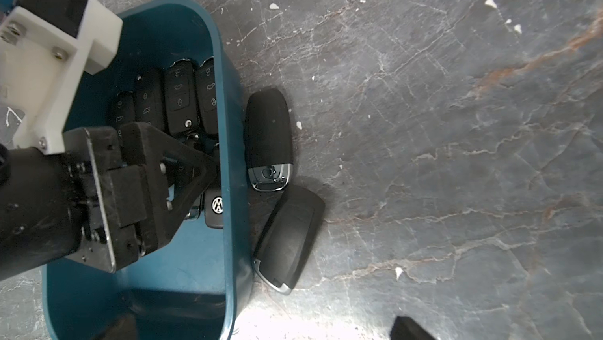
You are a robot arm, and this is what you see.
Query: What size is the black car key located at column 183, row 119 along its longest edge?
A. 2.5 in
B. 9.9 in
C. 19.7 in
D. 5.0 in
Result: A
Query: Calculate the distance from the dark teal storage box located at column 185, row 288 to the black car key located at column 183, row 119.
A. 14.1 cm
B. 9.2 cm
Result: A
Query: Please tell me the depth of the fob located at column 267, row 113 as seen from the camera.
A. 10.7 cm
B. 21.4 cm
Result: B
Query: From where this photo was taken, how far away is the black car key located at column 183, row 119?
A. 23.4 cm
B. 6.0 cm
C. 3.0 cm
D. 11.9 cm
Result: A
